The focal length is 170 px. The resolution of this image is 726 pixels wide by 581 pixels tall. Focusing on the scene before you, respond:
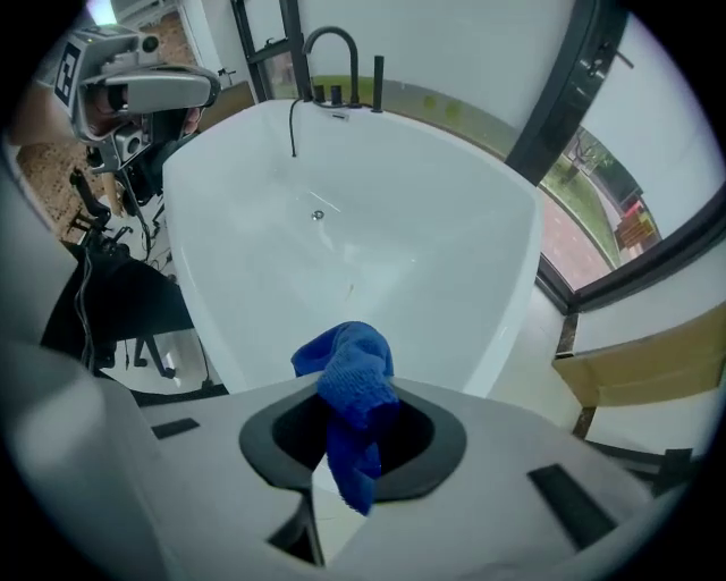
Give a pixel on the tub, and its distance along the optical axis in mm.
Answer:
(386, 262), 664 mm

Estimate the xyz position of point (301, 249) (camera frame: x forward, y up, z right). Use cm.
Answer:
(70.9, 17.6, -25.5)

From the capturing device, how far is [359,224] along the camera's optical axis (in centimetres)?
72.3

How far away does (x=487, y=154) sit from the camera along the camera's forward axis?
318mm

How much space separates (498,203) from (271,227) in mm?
889

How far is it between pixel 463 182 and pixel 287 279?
68.9 cm

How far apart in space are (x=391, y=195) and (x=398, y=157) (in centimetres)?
13.9

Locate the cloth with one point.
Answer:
[354, 390]

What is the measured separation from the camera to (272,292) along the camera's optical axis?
0.649 meters

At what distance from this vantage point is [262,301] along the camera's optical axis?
2.090 ft

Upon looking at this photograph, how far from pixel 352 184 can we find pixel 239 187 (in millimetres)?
662

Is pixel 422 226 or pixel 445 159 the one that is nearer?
pixel 445 159

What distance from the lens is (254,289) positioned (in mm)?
652

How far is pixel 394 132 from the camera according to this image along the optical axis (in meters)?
0.397

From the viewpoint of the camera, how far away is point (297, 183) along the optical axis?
0.786 m

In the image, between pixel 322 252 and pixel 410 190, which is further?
pixel 322 252

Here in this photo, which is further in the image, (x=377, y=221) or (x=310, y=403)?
(x=377, y=221)

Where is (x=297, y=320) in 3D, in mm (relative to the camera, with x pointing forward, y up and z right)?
(611, -115, -232)

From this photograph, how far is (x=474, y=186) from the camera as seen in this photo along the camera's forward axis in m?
0.361

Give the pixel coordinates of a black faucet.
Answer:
[354, 68]
